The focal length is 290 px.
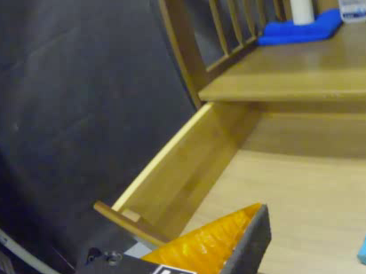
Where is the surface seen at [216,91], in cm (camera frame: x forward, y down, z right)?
(38.2, -6.9, 4.5)

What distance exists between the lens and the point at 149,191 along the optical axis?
0.326 metres

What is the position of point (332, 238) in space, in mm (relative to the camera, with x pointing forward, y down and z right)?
(247, 124, 136)

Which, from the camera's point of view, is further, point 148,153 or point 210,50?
point 148,153

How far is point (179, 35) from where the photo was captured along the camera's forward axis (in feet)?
1.187

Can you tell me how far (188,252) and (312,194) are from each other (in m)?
0.243

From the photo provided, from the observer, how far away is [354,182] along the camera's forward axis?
0.942 ft

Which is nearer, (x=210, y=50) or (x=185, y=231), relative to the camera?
(x=185, y=231)

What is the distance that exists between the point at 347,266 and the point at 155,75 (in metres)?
1.162

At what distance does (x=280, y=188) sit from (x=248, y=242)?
241mm

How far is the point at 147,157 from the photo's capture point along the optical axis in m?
1.378

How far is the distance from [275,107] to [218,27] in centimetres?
17.9

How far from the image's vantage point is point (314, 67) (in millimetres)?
333

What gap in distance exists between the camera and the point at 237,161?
16.57 inches

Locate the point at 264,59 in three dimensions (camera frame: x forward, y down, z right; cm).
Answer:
(42.3, -13.9, 12.5)

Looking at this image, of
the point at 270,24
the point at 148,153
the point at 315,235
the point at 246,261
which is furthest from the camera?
the point at 148,153

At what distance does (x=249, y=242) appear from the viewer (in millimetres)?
117

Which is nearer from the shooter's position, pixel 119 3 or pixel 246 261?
pixel 246 261

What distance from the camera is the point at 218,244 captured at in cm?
11.8

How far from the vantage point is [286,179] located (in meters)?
0.345

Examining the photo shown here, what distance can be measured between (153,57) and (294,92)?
1.015 meters

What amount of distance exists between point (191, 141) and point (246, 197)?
4.12 inches

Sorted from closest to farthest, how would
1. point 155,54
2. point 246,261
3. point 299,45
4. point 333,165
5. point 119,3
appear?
point 246,261, point 333,165, point 299,45, point 119,3, point 155,54
